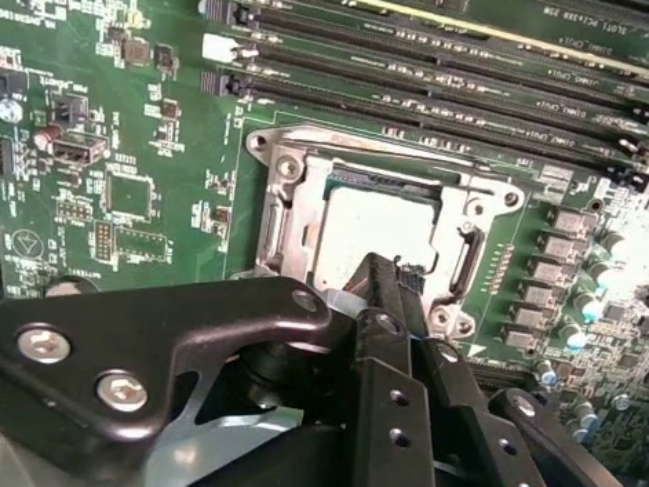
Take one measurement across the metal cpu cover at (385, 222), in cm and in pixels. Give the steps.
Actual size ~ 8.4 cm
Opposite edges: (267, 179), (479, 257)
Size in the image = sqrt((479 - 267)**2 + (257 - 179)**2) = 226 px
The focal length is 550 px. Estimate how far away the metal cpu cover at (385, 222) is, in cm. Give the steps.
Distance = focal length * actual size / size in the image = 550 * 8.4 / 226 = 20.4 cm
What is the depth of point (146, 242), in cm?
21.3
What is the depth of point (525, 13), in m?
0.173
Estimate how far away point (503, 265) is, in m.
0.215
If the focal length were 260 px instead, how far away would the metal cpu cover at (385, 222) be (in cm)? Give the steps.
Distance = focal length * actual size / size in the image = 260 * 8.4 / 226 = 9.7 cm
